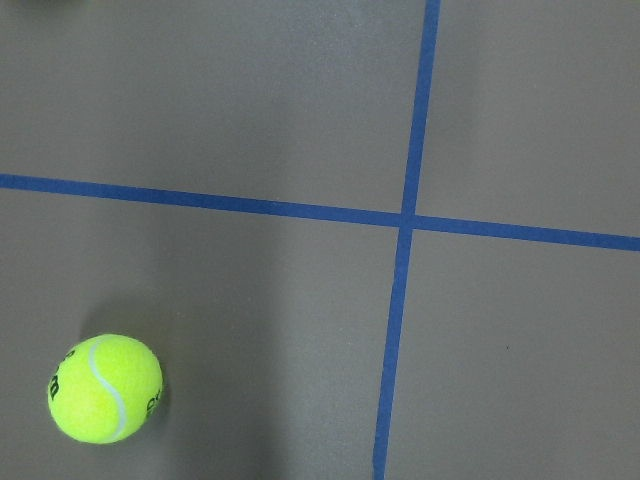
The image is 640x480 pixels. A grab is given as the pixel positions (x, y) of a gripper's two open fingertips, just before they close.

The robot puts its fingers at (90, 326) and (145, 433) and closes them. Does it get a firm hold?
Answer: Yes

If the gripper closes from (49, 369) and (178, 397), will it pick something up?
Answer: Yes

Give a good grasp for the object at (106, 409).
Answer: [[67, 331], [157, 432]]

